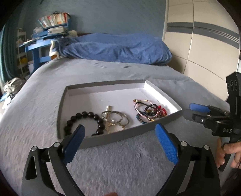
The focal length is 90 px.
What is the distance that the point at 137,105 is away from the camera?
26.0cm

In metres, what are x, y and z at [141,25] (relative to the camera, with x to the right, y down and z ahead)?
(0.413, -1.470, 1.359)

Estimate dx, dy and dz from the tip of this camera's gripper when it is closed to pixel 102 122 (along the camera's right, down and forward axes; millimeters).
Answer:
(-37, 12, 56)

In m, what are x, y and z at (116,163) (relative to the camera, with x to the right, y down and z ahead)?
(-0.008, 0.102, 0.125)

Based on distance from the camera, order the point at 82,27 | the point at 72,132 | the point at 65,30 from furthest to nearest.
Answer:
the point at 82,27, the point at 65,30, the point at 72,132

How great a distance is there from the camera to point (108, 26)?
1.27 meters

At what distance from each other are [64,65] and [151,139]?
0.70 m

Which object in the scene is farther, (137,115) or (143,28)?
(143,28)

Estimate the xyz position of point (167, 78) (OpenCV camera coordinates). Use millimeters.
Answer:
(313, -142, 558)

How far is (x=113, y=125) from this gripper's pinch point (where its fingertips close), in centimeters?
6.6

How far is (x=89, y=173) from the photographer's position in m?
0.10

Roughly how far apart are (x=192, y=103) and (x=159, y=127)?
0.487 feet

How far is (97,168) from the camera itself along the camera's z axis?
0.11 metres

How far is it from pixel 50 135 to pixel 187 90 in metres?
0.62

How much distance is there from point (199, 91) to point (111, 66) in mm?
623

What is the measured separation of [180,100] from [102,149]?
1.127 ft

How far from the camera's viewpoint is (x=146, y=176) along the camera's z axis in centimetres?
10.5

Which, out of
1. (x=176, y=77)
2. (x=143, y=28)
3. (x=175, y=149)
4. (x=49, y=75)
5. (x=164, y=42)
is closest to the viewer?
(x=175, y=149)

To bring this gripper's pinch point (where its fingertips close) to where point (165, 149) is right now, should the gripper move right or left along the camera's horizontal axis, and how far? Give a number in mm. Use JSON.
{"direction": "right", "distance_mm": 46}

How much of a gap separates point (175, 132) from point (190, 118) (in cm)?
8.0

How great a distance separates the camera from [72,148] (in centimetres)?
7.2

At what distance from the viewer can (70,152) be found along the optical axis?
0.219ft

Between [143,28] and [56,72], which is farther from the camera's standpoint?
[143,28]

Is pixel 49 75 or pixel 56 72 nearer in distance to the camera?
pixel 49 75

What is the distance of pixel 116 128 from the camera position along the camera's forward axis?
0.19 m

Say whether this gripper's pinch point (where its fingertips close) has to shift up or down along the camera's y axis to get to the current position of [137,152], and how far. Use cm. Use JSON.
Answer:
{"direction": "down", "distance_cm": 6.0}

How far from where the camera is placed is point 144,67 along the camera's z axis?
0.73 m
